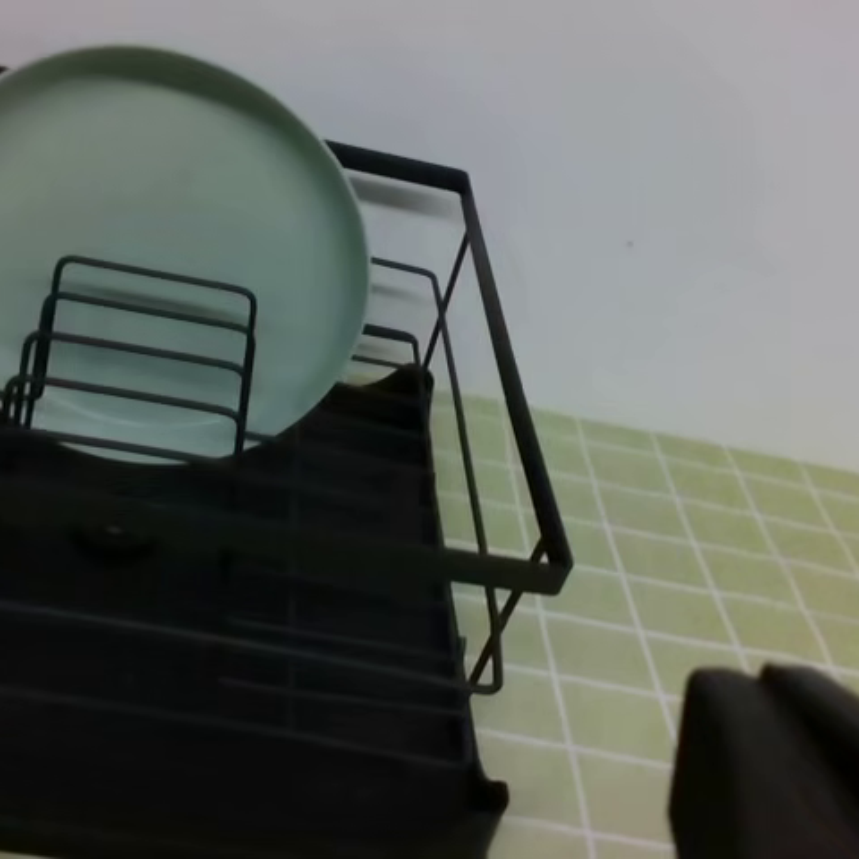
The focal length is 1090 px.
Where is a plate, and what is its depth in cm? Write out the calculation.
Location: (147, 160)
Edges: (119, 440), (165, 51)
Span in pixels = √((165 − 119)² + (440 − 51)²) = 392 px
True span ≈ 18.2 cm
Depth = focal length × true span ÷ span in pixels = 1090 × 18.2 ÷ 392 = 50.6 cm
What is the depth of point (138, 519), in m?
0.341
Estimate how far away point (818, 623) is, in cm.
61.8
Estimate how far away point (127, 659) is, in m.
0.447
